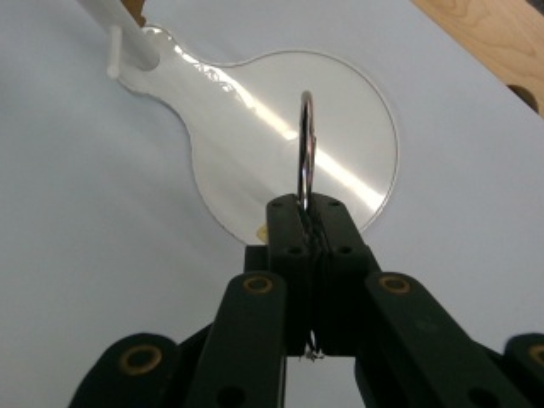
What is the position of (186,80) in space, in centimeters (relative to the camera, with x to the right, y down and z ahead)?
(-7.1, -10.2, 30.6)

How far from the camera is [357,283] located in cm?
8.1

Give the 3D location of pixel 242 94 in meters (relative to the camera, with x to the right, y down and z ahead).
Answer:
(-0.025, -0.091, 0.307)

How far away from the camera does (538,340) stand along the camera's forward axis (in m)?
0.058

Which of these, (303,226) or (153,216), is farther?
(153,216)

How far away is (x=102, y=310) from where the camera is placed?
0.317 meters

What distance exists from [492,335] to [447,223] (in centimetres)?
10.4

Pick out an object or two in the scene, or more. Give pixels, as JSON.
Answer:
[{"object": "metal key ring", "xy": [305, 145]}]

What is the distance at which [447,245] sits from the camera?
1.035 feet

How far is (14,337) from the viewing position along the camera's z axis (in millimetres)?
318

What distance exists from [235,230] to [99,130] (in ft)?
0.480

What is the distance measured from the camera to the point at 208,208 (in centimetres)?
31.6

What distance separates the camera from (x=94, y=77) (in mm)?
315

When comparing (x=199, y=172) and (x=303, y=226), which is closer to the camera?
(x=303, y=226)

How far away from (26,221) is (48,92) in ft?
0.371

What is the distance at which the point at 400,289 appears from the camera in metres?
0.071

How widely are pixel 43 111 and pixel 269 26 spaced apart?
0.681 feet

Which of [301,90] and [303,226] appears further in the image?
[301,90]
